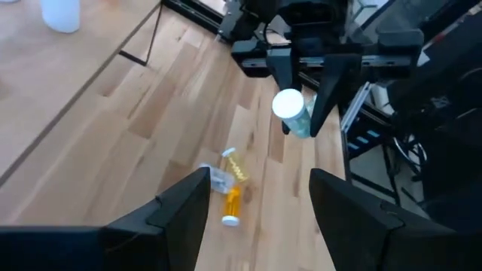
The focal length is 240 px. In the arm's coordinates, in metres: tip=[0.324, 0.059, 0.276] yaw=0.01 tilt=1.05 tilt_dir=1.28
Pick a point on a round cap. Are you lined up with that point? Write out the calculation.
Round cap: pixel (230, 220)
Where the gripper would land, going straight down: (152, 268)
Error right in the picture: about 0.101 m
Error up in the picture: about 0.070 m
Picture right, in the arm's axes = (cos(yaw), sin(yaw)) = (cos(0.01), sin(0.01)) = (1.000, 0.010)
Picture up, in the arm's axes = (-sin(yaw), cos(yaw)) = (-0.010, 1.000)
Move = error right * picture right + error up * picture up = 0.101 * (1.000, 0.010) + 0.070 * (-0.010, 1.000) = (0.100, 0.071) m
Target = tip + move = (0.324, 0.059) + (0.100, 0.071) = (0.424, 0.130) m
Length of the move = sqrt(0.100^2 + 0.071^2) = 0.123 m
Lined up (within 0.02 m)? 0.123 >= 0.02, so no
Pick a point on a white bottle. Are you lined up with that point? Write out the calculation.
White bottle: pixel (64, 22)
Where the gripper would land, going straight down: (152, 268)
Error right in the picture: about -0.165 m
Error up in the picture: about 0.205 m
Picture right, in the arm's axes = (cos(yaw), sin(yaw)) = (cos(0.01), sin(0.01)) = (1.000, 0.010)
Picture up, in the arm's axes = (-sin(yaw), cos(yaw)) = (-0.010, 1.000)
Move = error right * picture right + error up * picture up = -0.165 * (1.000, 0.010) + 0.205 * (-0.010, 1.000) = (-0.167, 0.203) m
Target = tip + move = (0.324, 0.059) + (-0.167, 0.203) = (0.157, 0.262) m
Length of the move = sqrt((-0.167)^2 + 0.203^2) = 0.263 m
Lined up (within 0.02 m)? 0.263 >= 0.02, so no
